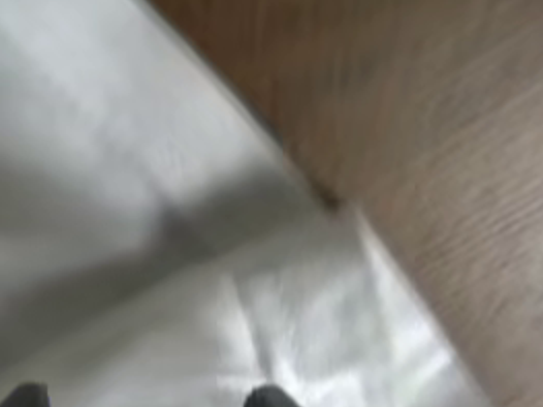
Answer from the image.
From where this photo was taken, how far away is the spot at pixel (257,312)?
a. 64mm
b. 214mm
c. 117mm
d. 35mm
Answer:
c.
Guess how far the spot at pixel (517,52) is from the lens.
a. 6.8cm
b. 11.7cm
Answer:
b.
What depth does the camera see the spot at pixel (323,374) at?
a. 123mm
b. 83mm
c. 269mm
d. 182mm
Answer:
a.
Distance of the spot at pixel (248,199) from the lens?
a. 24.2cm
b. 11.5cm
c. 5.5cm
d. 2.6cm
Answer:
b.
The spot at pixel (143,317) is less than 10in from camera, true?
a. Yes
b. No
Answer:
a.
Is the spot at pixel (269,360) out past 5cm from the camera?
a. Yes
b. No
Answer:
a.
